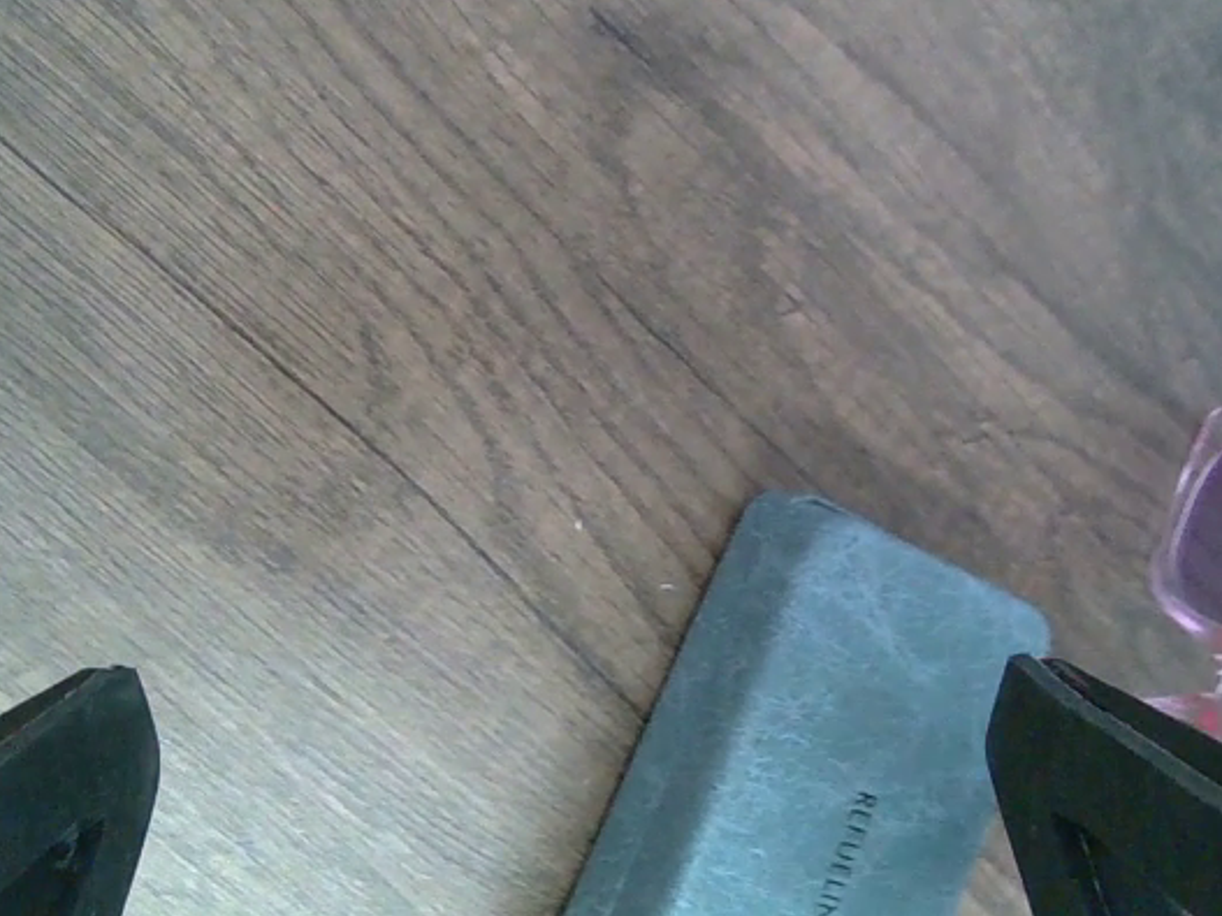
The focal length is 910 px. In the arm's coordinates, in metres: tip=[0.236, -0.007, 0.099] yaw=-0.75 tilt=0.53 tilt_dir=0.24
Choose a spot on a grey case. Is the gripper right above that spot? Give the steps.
Grey case: pixel (803, 794)
Where the gripper would land: (434, 559)
Gap right in the picture ≈ 0.065 m
Gap up in the picture ≈ -0.043 m
Picture right, in the arm's axes = (cos(yaw), sin(yaw)) = (cos(-0.75), sin(-0.75)) = (0.732, -0.682)
Picture up, in the arm's axes = (-sin(yaw), cos(yaw)) = (0.682, 0.732)
Move = gap right · picture right + gap up · picture up = 0.065 · (0.732, -0.682) + (-0.043) · (0.682, 0.732) = (0.018, -0.076) m
Target = tip + move = (0.236, -0.007) + (0.018, -0.076) = (0.254, -0.083) m
Distance to move = √(0.018² + (-0.076)²) = 0.078 m
Lined up (within 0.02 m)? 0.078 ≥ 0.02, so no
